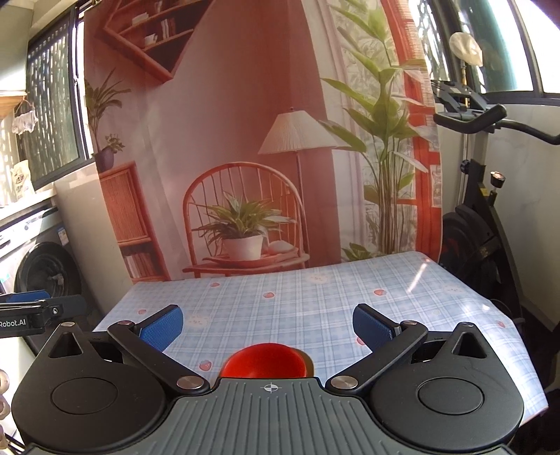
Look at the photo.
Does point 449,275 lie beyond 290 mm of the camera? yes
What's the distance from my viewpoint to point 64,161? I'd estimate 1324 mm.
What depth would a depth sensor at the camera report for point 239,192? The camera is 838 mm from point 239,192.
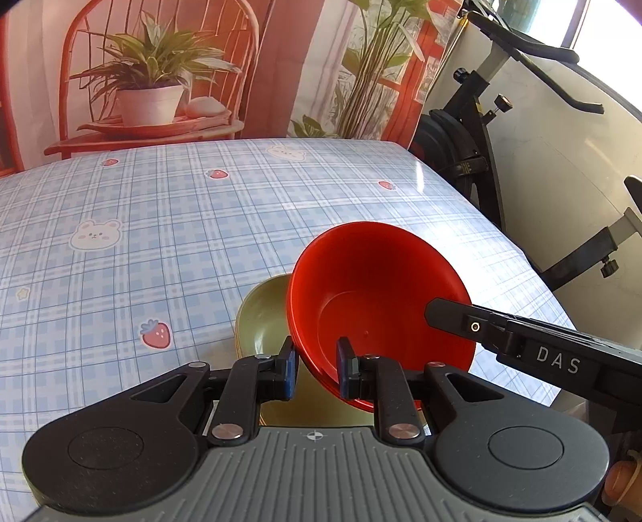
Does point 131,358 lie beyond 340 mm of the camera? no
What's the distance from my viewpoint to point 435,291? I'd estimate 186 mm.
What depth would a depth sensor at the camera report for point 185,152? The camera is 423 mm from point 185,152.
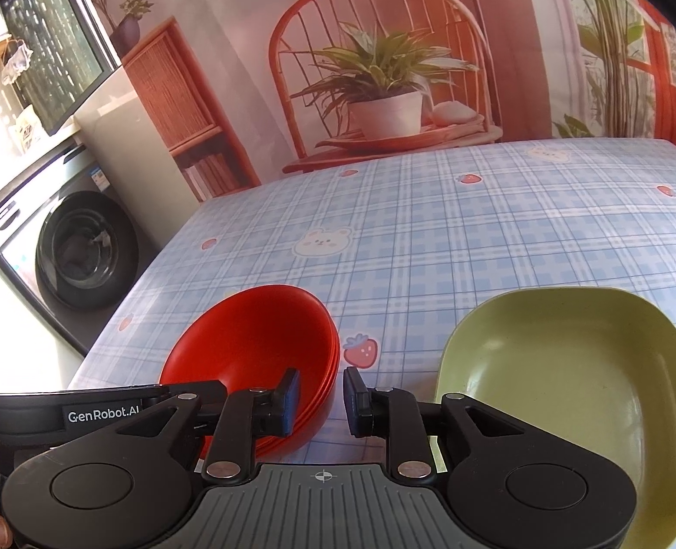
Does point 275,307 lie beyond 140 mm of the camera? yes
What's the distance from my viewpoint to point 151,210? I'd estimate 1266 mm.
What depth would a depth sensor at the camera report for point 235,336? The camera is 194 mm from point 235,336.
